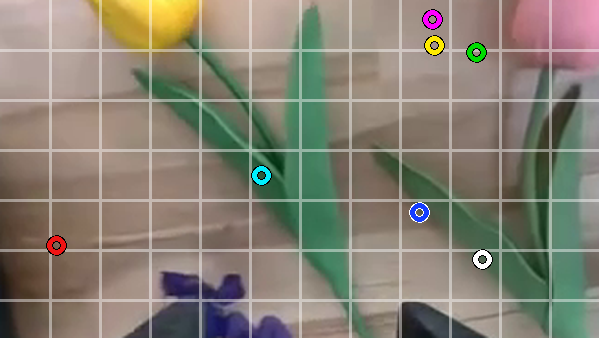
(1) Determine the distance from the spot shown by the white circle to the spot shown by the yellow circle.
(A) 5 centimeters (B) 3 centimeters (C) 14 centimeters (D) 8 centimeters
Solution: D
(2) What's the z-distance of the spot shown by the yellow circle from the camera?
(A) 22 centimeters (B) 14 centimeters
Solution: A
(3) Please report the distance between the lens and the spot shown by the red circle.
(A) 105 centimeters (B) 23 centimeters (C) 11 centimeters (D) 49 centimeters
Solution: B
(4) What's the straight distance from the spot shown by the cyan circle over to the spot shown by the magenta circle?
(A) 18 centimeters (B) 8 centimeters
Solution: B
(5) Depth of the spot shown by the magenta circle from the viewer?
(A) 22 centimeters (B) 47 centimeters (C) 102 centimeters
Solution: A
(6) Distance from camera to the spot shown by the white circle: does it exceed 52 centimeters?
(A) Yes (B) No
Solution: B
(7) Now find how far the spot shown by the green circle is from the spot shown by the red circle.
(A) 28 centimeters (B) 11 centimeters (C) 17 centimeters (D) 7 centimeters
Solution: C
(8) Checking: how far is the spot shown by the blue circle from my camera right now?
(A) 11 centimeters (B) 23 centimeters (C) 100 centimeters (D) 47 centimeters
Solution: B
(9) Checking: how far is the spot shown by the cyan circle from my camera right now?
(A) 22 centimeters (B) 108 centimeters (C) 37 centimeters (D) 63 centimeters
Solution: A
